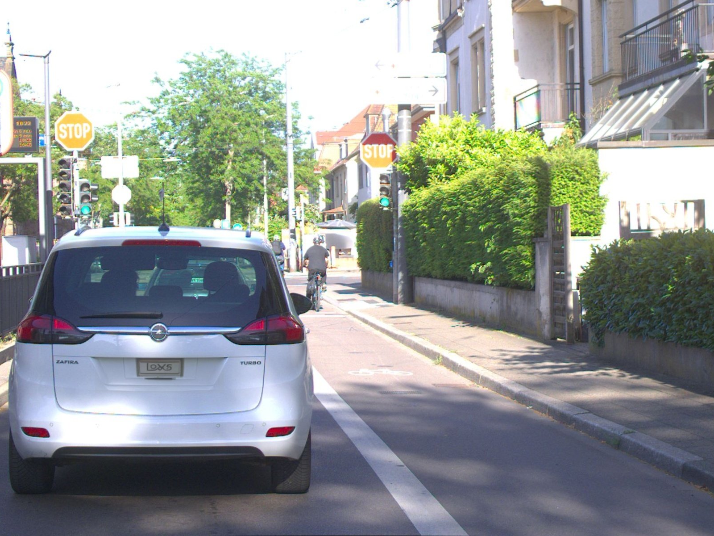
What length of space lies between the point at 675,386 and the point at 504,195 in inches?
381

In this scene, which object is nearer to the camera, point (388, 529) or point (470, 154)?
point (388, 529)

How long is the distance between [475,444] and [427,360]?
29.3 ft

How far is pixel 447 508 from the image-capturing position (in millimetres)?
8931

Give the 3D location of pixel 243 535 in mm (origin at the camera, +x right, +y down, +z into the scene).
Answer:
(-593, 1388, 7998)

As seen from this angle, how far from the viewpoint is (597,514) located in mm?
8791

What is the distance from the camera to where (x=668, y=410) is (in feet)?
42.9

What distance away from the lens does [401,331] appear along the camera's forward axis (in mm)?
26653

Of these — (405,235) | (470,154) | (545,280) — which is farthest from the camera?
(405,235)

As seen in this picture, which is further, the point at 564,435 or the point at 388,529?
the point at 564,435

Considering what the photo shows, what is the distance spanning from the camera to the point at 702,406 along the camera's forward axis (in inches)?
514

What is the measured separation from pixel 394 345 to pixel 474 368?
4791 millimetres

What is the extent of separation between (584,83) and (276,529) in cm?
3452

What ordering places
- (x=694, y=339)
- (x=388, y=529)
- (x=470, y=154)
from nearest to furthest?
(x=388, y=529) < (x=694, y=339) < (x=470, y=154)

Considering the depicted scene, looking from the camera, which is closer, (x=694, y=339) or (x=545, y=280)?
(x=694, y=339)

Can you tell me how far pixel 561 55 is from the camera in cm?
4241

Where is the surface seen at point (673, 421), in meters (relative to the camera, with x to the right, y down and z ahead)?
(2.54, 1.23, 12.35)

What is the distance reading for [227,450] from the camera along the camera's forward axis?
8359mm

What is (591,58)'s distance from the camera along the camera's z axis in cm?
3981

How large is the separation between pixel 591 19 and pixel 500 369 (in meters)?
23.4

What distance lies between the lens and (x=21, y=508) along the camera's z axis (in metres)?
8.77

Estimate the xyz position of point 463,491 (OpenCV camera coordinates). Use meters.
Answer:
(0.66, 1.38, 9.49)

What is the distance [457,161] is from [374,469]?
73.1 ft
